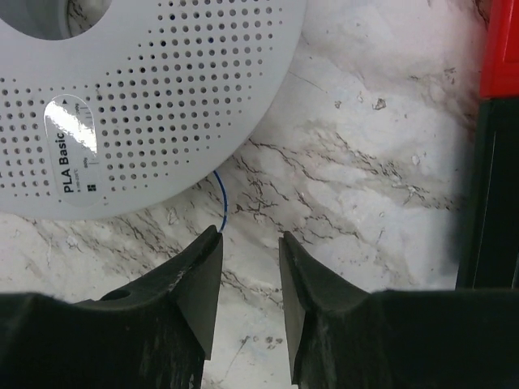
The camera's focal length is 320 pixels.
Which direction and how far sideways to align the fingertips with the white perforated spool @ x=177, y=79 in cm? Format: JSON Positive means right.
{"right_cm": -2.7}

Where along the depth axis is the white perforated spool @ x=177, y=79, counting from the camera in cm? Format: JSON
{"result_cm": 12.5}

